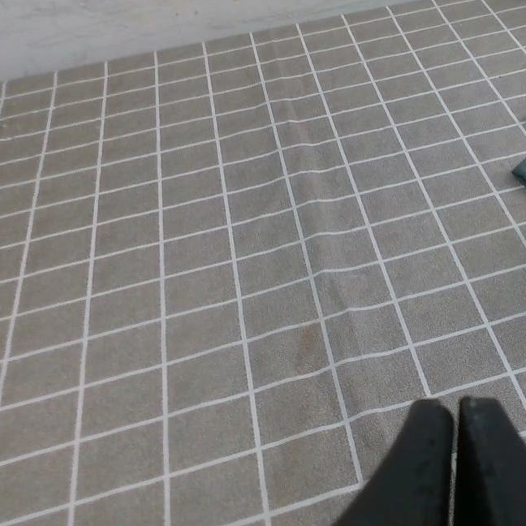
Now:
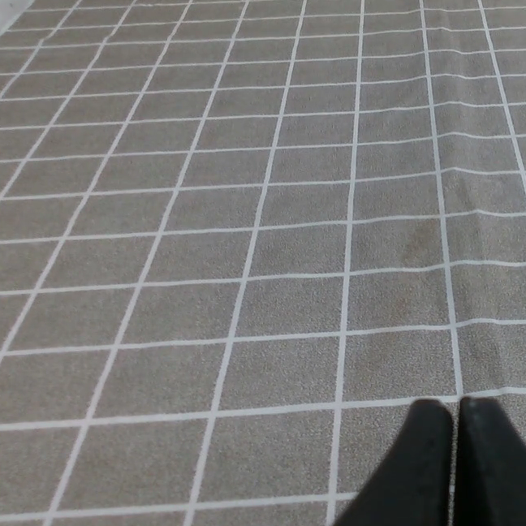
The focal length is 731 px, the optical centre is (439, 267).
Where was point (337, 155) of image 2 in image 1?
[220, 274]
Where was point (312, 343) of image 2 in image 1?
[235, 464]
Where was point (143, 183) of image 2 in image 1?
[53, 338]
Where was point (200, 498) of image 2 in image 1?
out of view
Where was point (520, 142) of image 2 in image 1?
[375, 231]
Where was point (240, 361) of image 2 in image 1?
[179, 494]
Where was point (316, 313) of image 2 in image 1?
[233, 435]
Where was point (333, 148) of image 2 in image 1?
[215, 267]
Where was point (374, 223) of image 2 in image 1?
[265, 338]
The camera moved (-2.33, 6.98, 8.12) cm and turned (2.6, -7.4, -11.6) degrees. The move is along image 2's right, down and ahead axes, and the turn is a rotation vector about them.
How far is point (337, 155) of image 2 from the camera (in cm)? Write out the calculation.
In image 1: (220, 274)
Lens distortion: small
With the camera's turn undone = (220, 274) rotated by (-2.6, 7.4, 11.6) degrees = (319, 273)
Shift in y = 273 - 155 = 118 px
Pixels from centre = 273 - 267 = 6 px
Depth = (focal length · move down - pixels from centre · move ahead) / shift = (731 · 6.98 - 6 · 8.12) / 118 = (5102.38 - 48.72) / 118 = 5053.66 / 118 = 42.8 cm
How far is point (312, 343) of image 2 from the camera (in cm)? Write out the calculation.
In image 1: (235, 464)
Lens distortion: small
With the camera's turn undone = (235, 464) rotated by (-2.6, 7.4, 11.6) degrees = (294, 458)
Shift in y = 458 - 343 = 115 px
Pixels from centre = 458 - 267 = 191 px
Depth = (focal length · move down - pixels from centre · move ahead) / shift = (731 · 6.98 - 191 · 8.12) / 115 = (5102.38 - 1550.92) / 115 = 3551.46 / 115 = 30.9 cm
